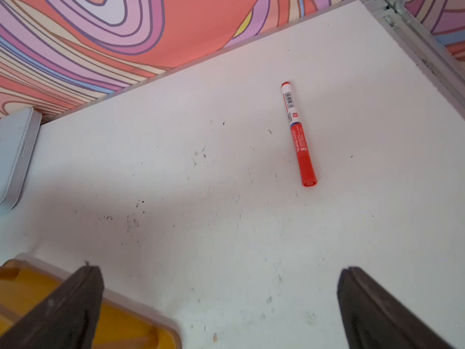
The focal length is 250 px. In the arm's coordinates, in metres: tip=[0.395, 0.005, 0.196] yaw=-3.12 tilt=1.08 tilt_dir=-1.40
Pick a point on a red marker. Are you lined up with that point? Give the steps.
Red marker: at (299, 136)
Spot straight below the gripper: (277, 306)
Gap right in the image ≈ 0.049 m
Gap up in the image ≈ 0.168 m
Image right, in the arm's axes = (cos(yaw), sin(yaw)) = (cos(-3.12), sin(-3.12)) = (-1.000, -0.022)
Image up, in the arm's axes = (-sin(yaw), cos(yaw)) = (0.022, -1.000)
Move = gap right · image right + gap up · image up = 0.049 · (-1.000, -0.022) + 0.168 · (0.022, -1.000) = (-0.045, -0.169) m
New position = tip + move = (0.395, 0.005) + (-0.045, -0.169) = (0.350, -0.164) m
Length of the move = √((-0.045)² + (-0.169)²) = 0.175 m
Lined up (within 0.02 m)? 0.175 ≥ 0.02, so no
